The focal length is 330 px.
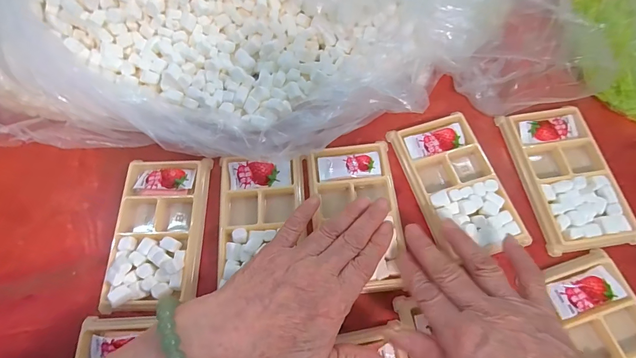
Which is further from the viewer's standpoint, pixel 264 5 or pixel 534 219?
pixel 264 5

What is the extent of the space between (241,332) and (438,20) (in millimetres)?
287

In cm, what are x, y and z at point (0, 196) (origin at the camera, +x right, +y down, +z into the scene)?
(-30.9, 1.7, 32.4)

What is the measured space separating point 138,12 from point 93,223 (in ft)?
0.710

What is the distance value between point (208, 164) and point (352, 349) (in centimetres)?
20.8

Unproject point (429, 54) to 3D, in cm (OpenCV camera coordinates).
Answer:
(10.2, -11.4, 30.5)

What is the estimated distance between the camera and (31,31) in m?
0.316

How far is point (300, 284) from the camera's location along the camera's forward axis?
8.68 inches

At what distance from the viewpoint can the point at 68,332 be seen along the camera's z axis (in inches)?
10.82

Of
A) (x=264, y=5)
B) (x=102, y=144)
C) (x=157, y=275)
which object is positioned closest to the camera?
(x=157, y=275)

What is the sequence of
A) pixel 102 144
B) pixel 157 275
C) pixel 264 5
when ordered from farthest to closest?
pixel 264 5 > pixel 102 144 > pixel 157 275

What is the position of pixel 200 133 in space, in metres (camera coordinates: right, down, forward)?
(-0.107, -0.042, 0.302)

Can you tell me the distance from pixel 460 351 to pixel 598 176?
22.4 cm

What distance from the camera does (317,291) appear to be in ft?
0.731

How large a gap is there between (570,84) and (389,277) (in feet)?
0.716

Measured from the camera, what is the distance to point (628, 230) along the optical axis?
28.1 centimetres

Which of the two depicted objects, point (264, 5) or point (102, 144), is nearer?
point (102, 144)

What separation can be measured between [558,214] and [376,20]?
0.242m

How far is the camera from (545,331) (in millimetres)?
191

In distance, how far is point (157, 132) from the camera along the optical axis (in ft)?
0.998

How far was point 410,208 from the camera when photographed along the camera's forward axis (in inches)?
11.98

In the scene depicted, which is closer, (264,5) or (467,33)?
(467,33)

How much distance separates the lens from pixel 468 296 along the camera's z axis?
0.699 feet
